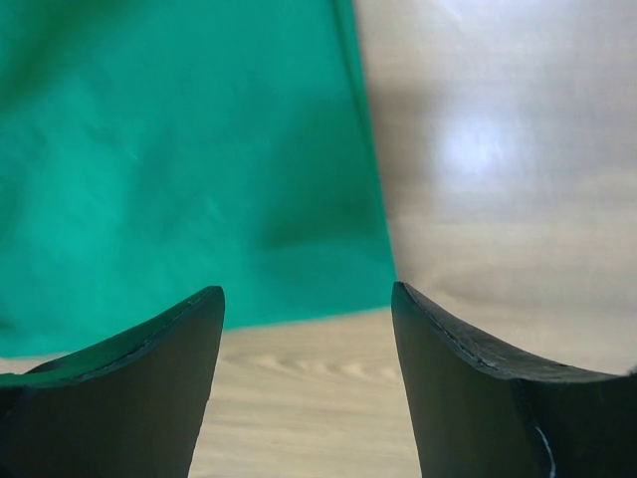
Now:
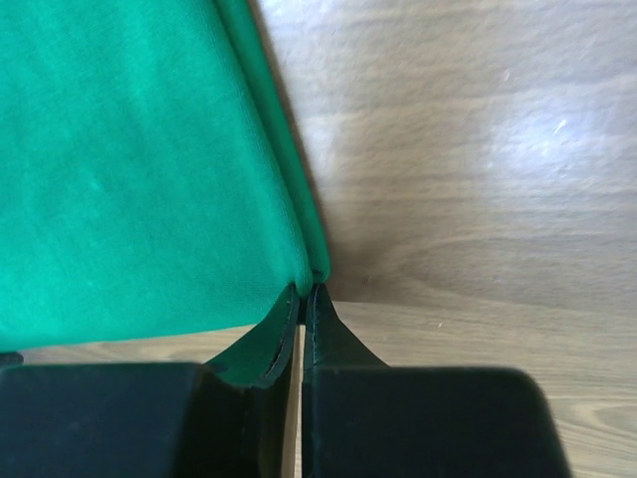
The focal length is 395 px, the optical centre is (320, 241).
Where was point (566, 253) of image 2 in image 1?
[533, 270]
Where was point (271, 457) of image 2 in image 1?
on the gripper
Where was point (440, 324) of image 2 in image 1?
hidden
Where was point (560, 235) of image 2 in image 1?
[530, 259]
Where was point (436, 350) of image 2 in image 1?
hidden
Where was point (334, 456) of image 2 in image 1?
on the gripper
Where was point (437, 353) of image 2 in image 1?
hidden
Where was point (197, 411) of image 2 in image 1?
on the gripper
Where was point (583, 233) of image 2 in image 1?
[544, 258]
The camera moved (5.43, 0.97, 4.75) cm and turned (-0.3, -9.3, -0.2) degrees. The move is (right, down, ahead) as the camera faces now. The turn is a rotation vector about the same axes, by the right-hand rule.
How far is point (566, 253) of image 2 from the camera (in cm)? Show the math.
Same point in image 1: (533, 270)
Lens distortion: small
Without the rotation = (533, 270) rotated by (0.3, 9.3, 0.2) degrees = (624, 272)
Parallax in x = 624 - 566 = 58 px
Pixels from centre = 624 - 320 = 304 px
Depth = (focal length × move right - pixels from centre × move ahead) / parallax = (395 × 5.43 - 304 × 4.75) / 58 = (2144.85 - 1444) / 58 = 700.85 / 58 = 12.1 cm
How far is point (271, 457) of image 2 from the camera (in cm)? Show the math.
Same point in image 1: it moves with the camera, so can't triangulate
Estimated depth ≈ 6.3 cm
